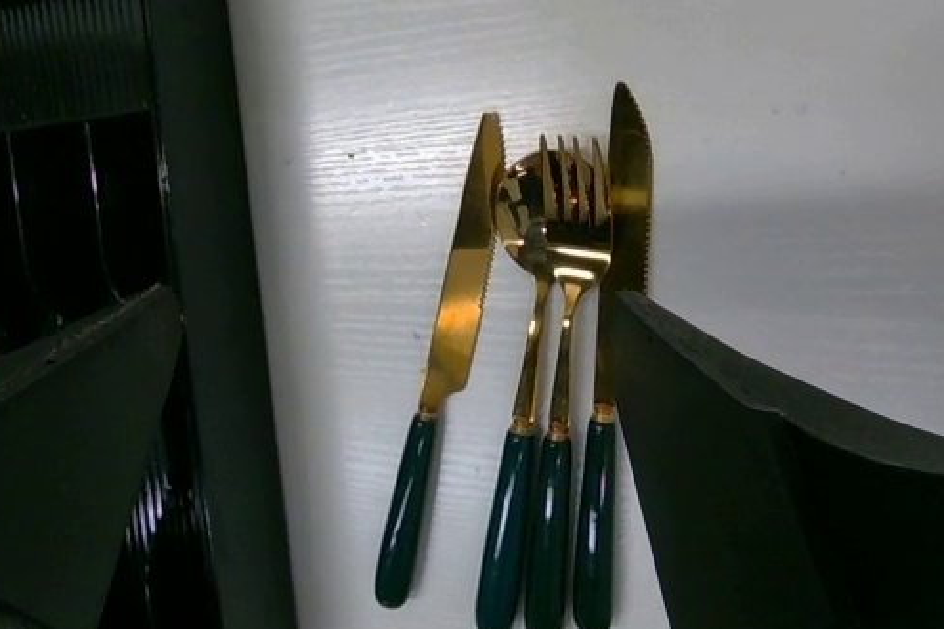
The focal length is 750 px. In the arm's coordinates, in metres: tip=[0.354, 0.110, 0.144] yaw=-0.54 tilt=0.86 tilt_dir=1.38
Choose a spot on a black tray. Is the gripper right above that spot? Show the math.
Black tray: at (16, 155)
Spot straight below the gripper: (530, 241)
Gap right in the picture ≈ -0.211 m
Gap up in the picture ≈ 0.030 m
Picture right, in the arm's axes = (cos(yaw), sin(yaw)) = (cos(-0.54), sin(-0.54)) = (0.858, -0.514)
Picture up, in the arm's axes = (-sin(yaw), cos(yaw)) = (0.514, 0.858)
Move = gap right × picture right + gap up × picture up = -0.211 × (0.858, -0.514) + 0.030 × (0.514, 0.858) = (-0.166, 0.134) m
Target = tip + move = (0.354, 0.110) + (-0.166, 0.134) = (0.188, 0.244) m
Length of the move = √((-0.166)² + 0.134²) = 0.213 m
Lined up (within 0.02 m)? 0.213 ≥ 0.02, so no
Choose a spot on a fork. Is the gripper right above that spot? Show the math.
Fork: at (578, 218)
Spot straight below the gripper: (530, 241)
Gap right in the picture ≈ 0.016 m
Gap up in the picture ≈ 0.008 m
Picture right, in the arm's axes = (cos(yaw), sin(yaw)) = (cos(-0.54), sin(-0.54)) = (0.858, -0.514)
Picture up, in the arm's axes = (-sin(yaw), cos(yaw)) = (0.514, 0.858)
Move = gap right × picture right + gap up × picture up = 0.016 × (0.858, -0.514) + 0.008 × (0.514, 0.858) = (0.018, -0.001) m
Target = tip + move = (0.354, 0.110) + (0.018, -0.001) = (0.372, 0.109) m
Length of the move = √(0.018² + (-0.001)²) = 0.018 m
Lined up (within 0.02 m)? 0.018 < 0.02, so yes
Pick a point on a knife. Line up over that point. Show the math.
Knife: at (459, 318)
Spot straight below the gripper: (530, 241)
Gap right in the picture ≈ -0.030 m
Gap up in the picture ≈ -0.032 m
Picture right, in the arm's axes = (cos(yaw), sin(yaw)) = (cos(-0.54), sin(-0.54)) = (0.858, -0.514)
Picture up, in the arm's axes = (-sin(yaw), cos(yaw)) = (0.514, 0.858)
Move = gap right × picture right + gap up × picture up = -0.030 × (0.858, -0.514) + (-0.032) × (0.514, 0.858) = (-0.042, -0.012) m
Target = tip + move = (0.354, 0.110) + (-0.042, -0.012) = (0.312, 0.098) m
Length of the move = √((-0.042)² + (-0.012)²) = 0.044 m
Lined up before the move (within 0.02 m)? 0.044 ≥ 0.02, so no
